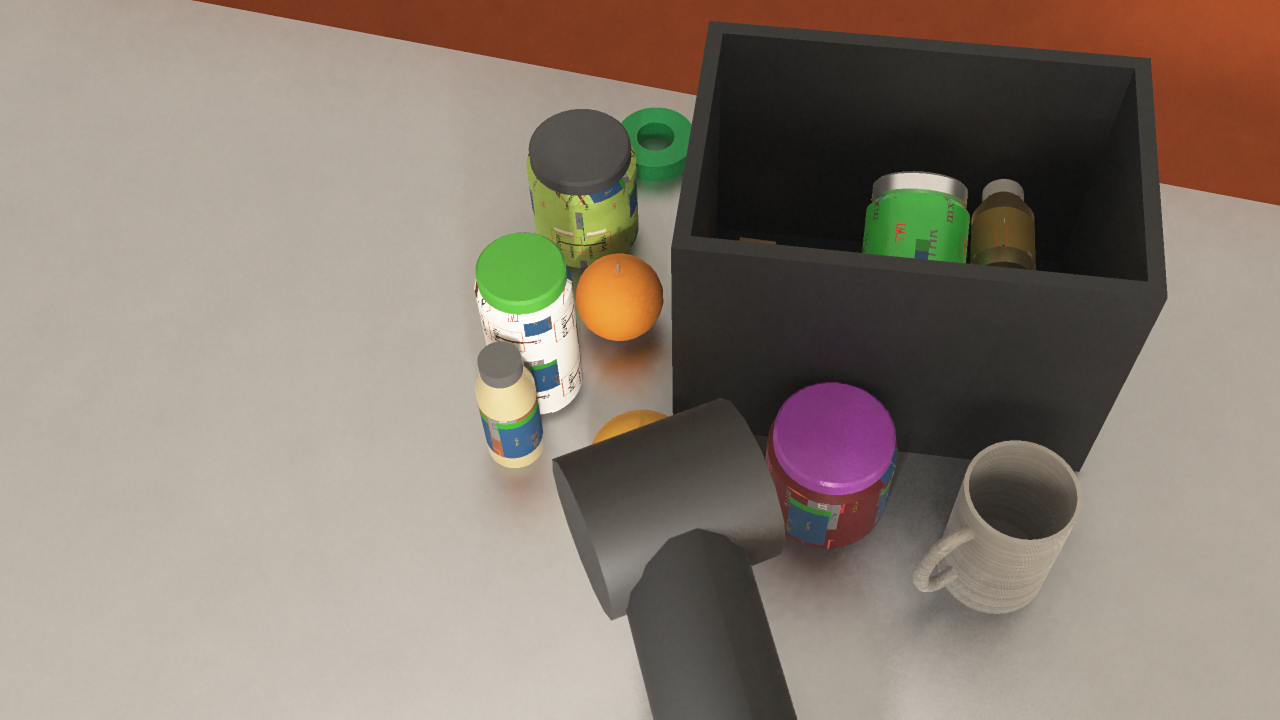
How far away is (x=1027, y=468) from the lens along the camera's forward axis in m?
0.925

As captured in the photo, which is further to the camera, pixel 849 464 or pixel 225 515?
pixel 225 515

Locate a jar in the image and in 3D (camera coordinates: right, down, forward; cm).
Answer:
[831,463], at (12.7, 6.8, 91.9)

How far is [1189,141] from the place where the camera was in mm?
1508

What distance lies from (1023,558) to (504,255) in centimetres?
39.6

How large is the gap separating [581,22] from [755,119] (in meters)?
0.641

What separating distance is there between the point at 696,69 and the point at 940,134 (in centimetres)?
65.4

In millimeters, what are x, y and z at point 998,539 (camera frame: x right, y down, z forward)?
(225, 113, 871)

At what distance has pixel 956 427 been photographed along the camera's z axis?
3.248ft

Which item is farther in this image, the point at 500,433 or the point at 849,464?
the point at 500,433

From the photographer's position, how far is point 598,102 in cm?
122.6

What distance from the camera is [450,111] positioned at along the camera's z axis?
1.225 m

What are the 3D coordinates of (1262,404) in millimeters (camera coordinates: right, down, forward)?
(468, 33, 1044)

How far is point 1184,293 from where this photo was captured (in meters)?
1.100

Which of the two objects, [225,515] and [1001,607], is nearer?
[1001,607]

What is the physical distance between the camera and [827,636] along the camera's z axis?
953 millimetres

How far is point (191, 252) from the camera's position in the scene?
3.765 feet

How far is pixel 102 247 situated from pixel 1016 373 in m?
0.740
